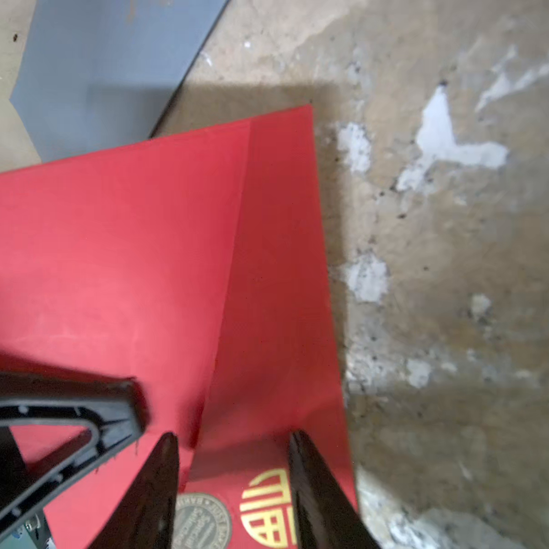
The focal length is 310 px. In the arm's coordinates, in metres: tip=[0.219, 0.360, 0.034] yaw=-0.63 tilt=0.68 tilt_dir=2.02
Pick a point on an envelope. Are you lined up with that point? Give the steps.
Envelope: at (137, 261)
Where the gripper would land if lowered vertically: (232, 449)
Error right in the image ≈ -0.023 m
Error up in the image ≈ 0.055 m
Image right, in the arm's axes = (cos(yaw), sin(yaw)) = (cos(-0.63), sin(-0.63)) = (0.808, -0.589)
Image up, in the arm's axes = (-sin(yaw), cos(yaw)) = (0.589, 0.808)
Move = error right * image right + error up * image up = -0.023 * (0.808, -0.589) + 0.055 * (0.589, 0.808) = (0.014, 0.058) m
New position = tip + move = (0.219, 0.360) + (0.014, 0.058) = (0.233, 0.418) m
Distance to move = sqrt(0.014^2 + 0.058^2) = 0.060 m
Lined up (within 0.02 m)? 0.060 >= 0.02, so no
